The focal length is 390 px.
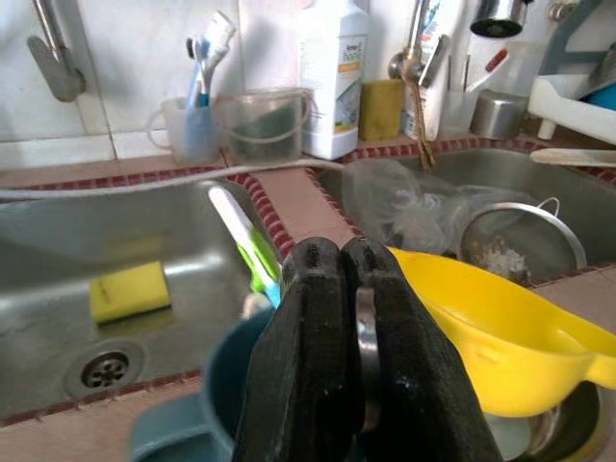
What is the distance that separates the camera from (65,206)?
1.549ft

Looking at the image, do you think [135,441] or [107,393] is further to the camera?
[107,393]

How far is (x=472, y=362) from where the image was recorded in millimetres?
169

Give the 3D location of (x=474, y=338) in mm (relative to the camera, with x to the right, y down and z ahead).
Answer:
(71, 48, 167)

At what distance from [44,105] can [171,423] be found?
0.510 meters

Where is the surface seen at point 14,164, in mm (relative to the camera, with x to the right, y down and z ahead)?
(-388, -84, 506)

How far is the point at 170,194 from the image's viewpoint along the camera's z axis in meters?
0.505

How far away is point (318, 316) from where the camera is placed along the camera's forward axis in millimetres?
66

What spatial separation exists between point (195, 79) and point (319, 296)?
462 millimetres

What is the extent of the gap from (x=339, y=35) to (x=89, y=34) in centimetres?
30.3

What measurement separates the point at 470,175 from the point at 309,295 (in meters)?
0.659

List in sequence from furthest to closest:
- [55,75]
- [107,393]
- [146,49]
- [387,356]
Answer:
[146,49] → [55,75] → [107,393] → [387,356]

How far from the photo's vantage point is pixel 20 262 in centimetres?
48.5

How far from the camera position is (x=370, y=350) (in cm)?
6.3

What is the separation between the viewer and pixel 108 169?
519 mm

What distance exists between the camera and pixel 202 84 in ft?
1.552

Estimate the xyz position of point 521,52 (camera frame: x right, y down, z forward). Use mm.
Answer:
(344, -287, 628)

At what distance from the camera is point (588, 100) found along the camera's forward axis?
2.123ft

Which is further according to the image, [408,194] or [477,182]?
[477,182]

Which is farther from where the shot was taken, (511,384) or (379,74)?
(379,74)

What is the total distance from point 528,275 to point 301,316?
59.7 centimetres

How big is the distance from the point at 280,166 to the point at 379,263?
17.57 inches

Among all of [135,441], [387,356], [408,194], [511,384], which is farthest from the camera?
[408,194]
